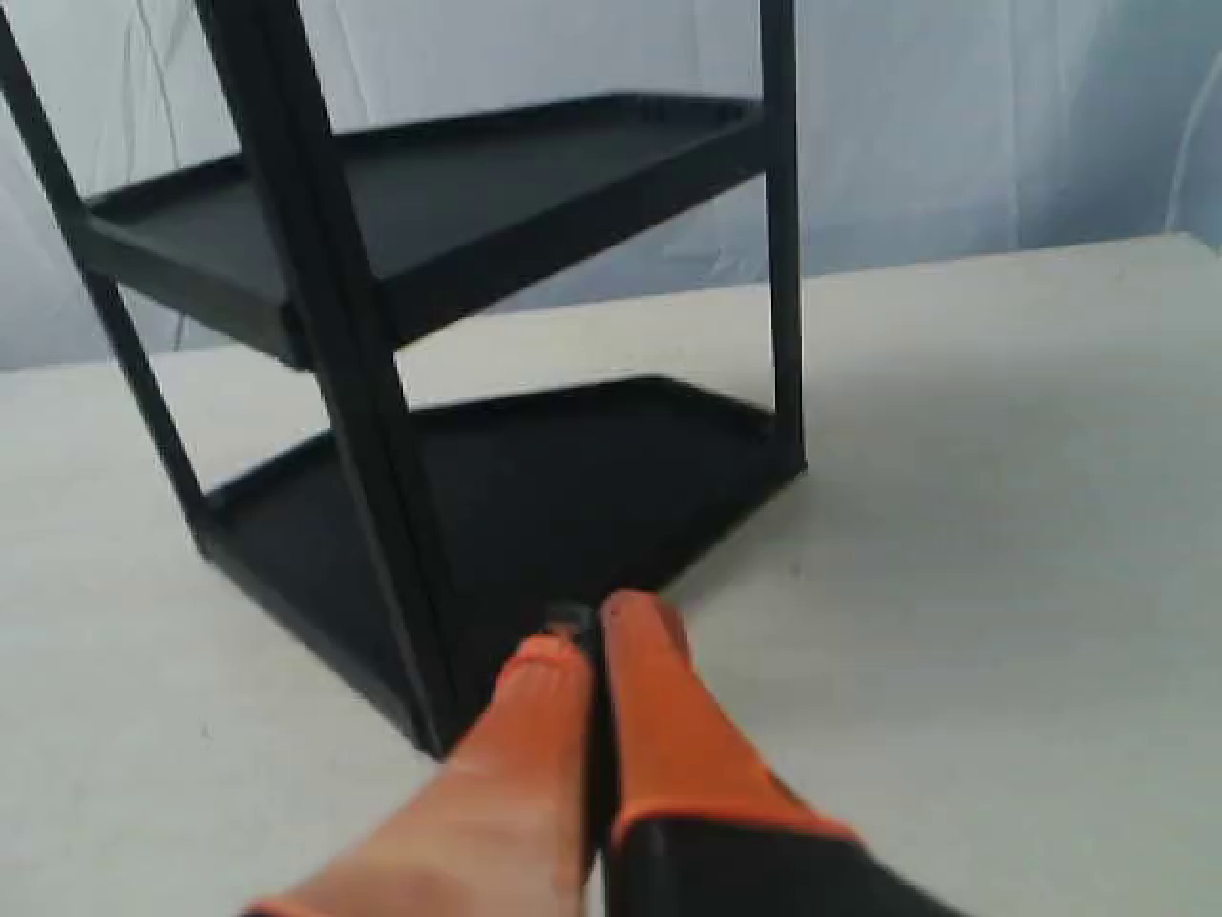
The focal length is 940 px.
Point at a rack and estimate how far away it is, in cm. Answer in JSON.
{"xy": [478, 478], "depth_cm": 49.3}
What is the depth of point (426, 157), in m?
0.41
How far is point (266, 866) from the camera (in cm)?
32.2
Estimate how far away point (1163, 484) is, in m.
0.42
